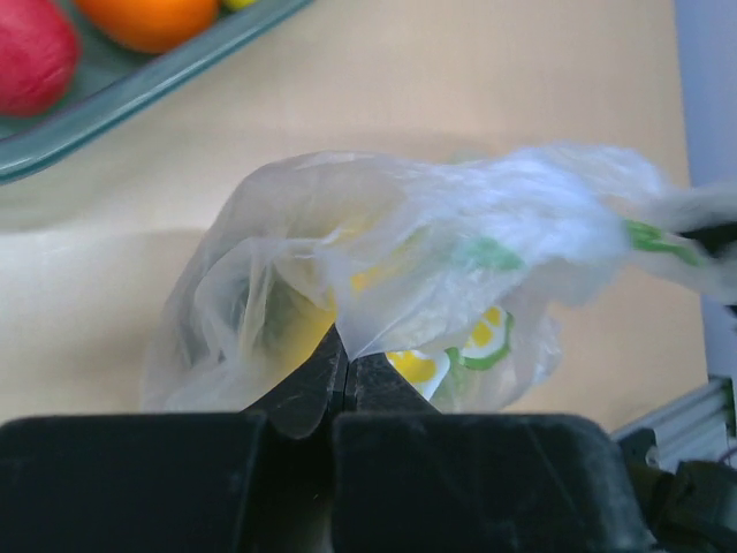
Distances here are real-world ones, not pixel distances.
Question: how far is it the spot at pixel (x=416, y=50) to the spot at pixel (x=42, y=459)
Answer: 0.416m

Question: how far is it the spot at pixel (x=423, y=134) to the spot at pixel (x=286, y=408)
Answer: 0.345m

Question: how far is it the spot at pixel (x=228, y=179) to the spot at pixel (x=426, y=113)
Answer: 0.185m

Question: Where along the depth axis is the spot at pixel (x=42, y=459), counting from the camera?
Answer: 0.032m

